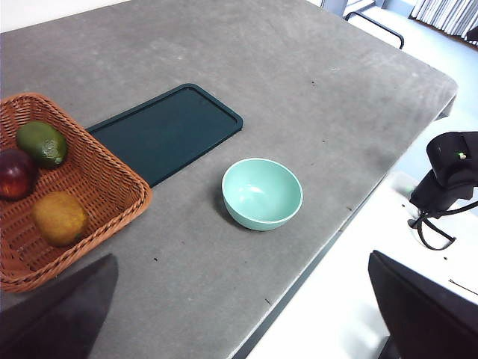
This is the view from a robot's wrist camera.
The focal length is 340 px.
Counting only the direction the gripper points, the bowl at pixel <261, 193> is ahead of the jaw tips by 39.6 cm.
Measured from the camera, the dark red fruit at pixel <15, 174> is 43.3 cm away.
The fingertips would come level with the golden fruit at pixel <60, 217> after a forward move of 26.3 cm.
The approach-axis offset between the TCP and the brown wicker basket at pixel <113, 188> is 33.8 cm.
